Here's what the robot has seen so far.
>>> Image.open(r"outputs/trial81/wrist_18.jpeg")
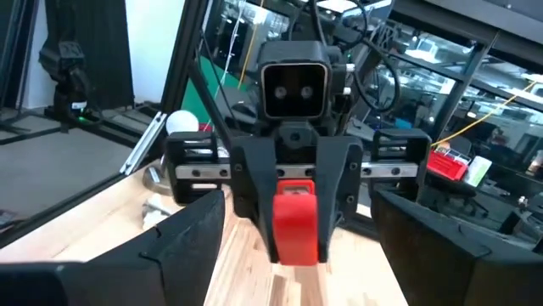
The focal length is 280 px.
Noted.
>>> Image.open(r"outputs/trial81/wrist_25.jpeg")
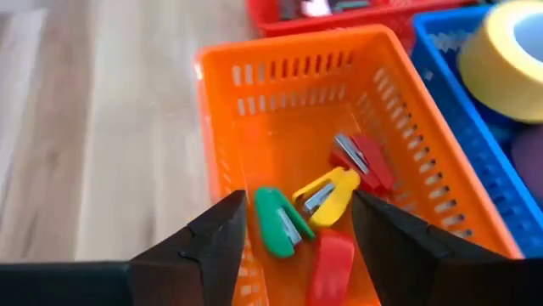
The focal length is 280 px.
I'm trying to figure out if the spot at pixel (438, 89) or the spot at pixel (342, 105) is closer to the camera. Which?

The spot at pixel (438, 89)

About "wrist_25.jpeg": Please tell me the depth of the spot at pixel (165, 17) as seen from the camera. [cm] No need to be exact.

Approximately 24 centimetres

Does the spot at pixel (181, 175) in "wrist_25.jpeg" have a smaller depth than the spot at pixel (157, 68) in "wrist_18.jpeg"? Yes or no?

Yes

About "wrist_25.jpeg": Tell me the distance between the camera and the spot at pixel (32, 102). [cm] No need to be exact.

Approximately 19 centimetres

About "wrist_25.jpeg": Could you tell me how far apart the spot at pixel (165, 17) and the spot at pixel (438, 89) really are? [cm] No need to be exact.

Approximately 22 centimetres

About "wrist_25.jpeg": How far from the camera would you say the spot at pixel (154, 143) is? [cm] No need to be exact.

Approximately 18 centimetres

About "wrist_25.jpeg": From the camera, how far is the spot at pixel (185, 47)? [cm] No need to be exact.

Approximately 22 centimetres

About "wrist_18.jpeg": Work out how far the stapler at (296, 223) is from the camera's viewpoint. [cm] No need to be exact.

Approximately 11 centimetres

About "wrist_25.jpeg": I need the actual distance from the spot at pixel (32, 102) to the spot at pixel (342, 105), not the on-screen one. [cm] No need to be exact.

Approximately 22 centimetres

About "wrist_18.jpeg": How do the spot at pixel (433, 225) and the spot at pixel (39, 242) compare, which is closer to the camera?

The spot at pixel (433, 225)

